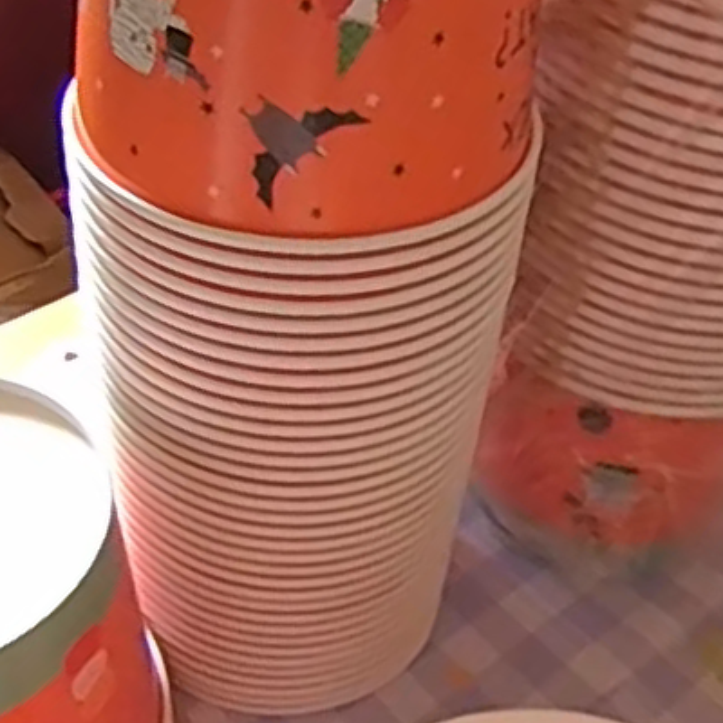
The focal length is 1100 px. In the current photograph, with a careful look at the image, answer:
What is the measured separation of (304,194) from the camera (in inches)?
12.64

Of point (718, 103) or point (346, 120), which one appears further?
point (718, 103)

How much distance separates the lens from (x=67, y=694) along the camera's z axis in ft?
1.164

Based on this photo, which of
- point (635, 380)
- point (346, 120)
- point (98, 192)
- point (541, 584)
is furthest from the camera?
point (541, 584)

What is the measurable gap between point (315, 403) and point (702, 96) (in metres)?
0.178

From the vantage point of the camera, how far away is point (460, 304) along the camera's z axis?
1.419 ft

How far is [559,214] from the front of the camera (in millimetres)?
442

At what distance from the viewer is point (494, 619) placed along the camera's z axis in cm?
55.4

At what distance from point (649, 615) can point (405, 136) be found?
332 mm

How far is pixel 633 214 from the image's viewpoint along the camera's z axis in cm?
42.0

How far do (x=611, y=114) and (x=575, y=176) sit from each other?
27 millimetres

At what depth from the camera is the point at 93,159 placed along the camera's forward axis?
1.186 feet

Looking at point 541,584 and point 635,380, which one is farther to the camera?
point 541,584

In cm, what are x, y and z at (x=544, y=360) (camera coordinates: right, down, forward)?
(7.6, -0.1, 47.9)

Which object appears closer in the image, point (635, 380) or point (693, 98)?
point (693, 98)

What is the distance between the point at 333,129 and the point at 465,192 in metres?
0.056

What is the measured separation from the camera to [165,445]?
420mm

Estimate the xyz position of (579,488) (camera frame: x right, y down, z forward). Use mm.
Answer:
(99, 58, 527)

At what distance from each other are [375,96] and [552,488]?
27.6 centimetres

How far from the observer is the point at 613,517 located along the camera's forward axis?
534mm

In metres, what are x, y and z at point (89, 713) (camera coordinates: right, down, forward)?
(-0.092, 0.119, 0.371)

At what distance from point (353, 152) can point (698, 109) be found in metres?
0.130

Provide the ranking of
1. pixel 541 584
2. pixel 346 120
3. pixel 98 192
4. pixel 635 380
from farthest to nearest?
pixel 541 584 → pixel 635 380 → pixel 98 192 → pixel 346 120
